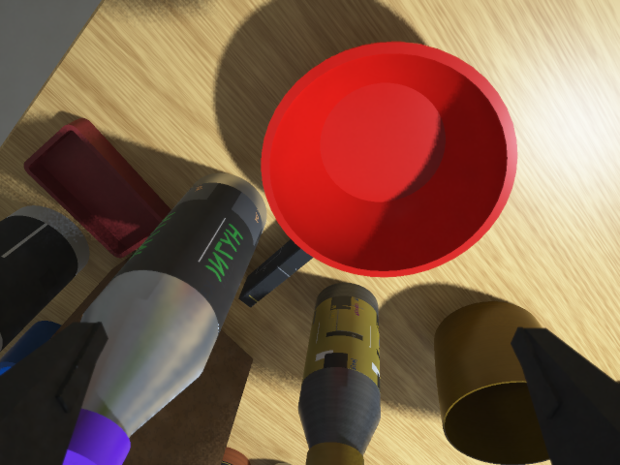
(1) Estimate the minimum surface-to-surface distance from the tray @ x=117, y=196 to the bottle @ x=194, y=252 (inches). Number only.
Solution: 0.4
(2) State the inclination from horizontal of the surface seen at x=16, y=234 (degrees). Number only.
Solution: 90
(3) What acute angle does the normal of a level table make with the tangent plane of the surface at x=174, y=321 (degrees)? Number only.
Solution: 22
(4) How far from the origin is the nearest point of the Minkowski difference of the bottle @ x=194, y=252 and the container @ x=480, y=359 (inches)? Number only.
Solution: 5.8
